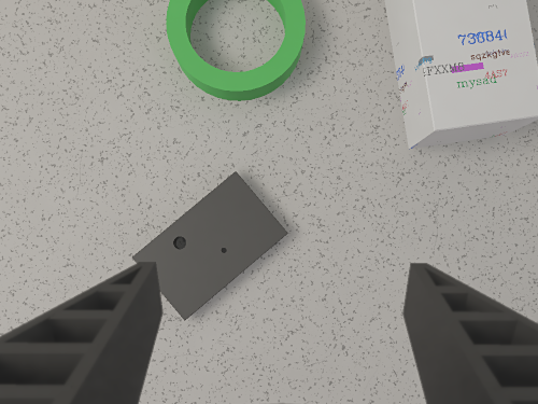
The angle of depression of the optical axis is 84°.
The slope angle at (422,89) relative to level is 89°.
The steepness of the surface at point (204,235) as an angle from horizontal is 0°.
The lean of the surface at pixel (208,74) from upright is 90°.
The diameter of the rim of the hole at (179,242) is 1.0 centimeters.
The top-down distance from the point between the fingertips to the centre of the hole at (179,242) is 7.1 centimeters.
